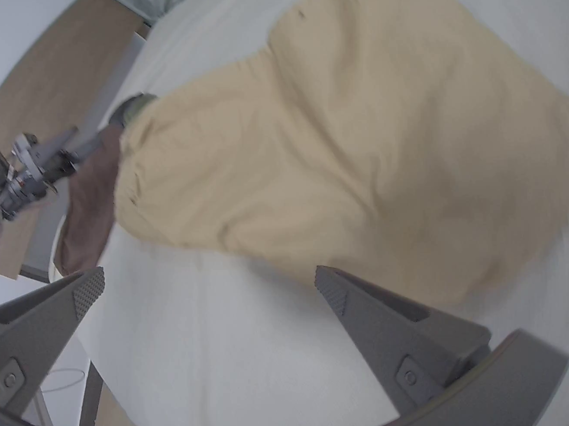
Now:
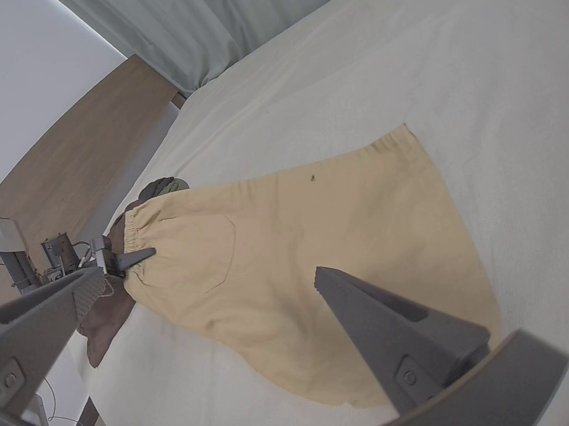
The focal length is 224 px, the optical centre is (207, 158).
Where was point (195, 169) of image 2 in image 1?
[165, 79]
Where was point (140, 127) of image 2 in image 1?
[105, 60]
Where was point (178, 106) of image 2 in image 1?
[144, 36]
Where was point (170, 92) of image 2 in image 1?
[134, 22]
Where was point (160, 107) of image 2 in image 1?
[125, 38]
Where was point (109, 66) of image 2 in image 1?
[65, 1]
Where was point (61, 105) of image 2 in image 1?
[18, 49]
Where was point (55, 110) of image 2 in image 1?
[12, 54]
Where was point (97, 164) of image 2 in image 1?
[63, 103]
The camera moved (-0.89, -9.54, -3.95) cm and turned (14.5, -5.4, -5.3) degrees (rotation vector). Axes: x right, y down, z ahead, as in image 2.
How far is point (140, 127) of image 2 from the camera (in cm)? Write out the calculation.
In image 1: (105, 60)
Lens distortion: too large to triangulate
Depth by eye ≈ 123.6 cm
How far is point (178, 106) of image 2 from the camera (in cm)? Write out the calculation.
In image 1: (144, 36)
Lens distortion: too large to triangulate
Depth by eye ≈ 148.0 cm
